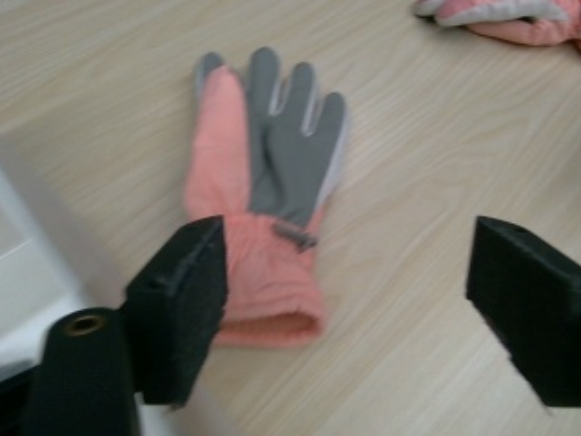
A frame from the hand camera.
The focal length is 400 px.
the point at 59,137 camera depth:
293 mm
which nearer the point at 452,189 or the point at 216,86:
the point at 216,86
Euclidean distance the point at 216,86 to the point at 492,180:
226 mm
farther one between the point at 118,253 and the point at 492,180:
the point at 492,180
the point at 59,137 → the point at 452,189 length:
297 mm
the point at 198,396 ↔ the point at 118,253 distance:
105 mm
